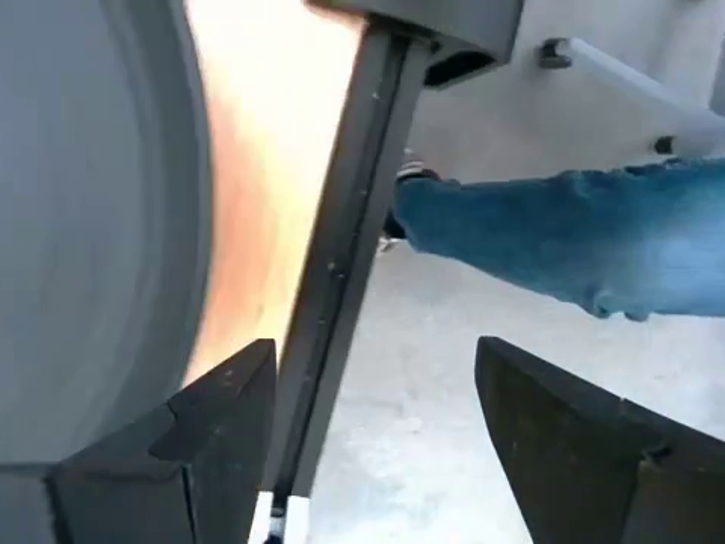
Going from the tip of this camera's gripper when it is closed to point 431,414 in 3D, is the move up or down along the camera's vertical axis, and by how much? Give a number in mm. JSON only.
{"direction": "down", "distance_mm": 221}

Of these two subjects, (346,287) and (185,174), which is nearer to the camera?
(185,174)

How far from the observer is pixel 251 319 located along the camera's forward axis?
149mm

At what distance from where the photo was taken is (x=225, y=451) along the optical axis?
70mm

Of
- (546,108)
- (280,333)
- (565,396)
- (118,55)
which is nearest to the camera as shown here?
(565,396)

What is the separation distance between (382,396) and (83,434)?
0.686m

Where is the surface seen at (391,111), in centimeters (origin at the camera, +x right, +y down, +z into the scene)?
(0.8, -4.7, 14.5)

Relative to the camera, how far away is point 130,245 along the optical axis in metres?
0.136

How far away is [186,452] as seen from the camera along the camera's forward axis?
0.059 meters

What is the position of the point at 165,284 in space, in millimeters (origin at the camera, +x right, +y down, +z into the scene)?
(-54, 4, 130)

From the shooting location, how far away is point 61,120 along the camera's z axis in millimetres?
126

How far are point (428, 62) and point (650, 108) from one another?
0.823 metres

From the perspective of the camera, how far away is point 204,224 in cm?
12.8

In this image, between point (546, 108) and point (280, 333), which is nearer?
point (280, 333)

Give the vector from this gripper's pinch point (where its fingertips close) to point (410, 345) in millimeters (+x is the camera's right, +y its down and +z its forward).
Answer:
(72, 98, 684)

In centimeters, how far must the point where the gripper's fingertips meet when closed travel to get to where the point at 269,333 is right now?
5.2

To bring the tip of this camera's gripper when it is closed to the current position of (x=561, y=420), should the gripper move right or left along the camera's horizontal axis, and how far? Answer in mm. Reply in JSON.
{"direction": "right", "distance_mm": 26}

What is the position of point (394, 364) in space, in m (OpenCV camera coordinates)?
(0.051, 0.150, 0.795)

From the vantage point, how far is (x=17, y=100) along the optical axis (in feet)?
0.403

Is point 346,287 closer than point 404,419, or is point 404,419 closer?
point 346,287

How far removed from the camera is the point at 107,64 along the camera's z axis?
12.6 centimetres

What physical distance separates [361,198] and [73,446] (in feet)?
0.383

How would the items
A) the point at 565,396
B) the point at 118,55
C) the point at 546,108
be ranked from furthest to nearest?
the point at 546,108, the point at 118,55, the point at 565,396

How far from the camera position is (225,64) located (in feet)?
0.435

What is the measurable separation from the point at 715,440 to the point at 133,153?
0.454 feet

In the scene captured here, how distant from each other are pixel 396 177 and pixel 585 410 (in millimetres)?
96
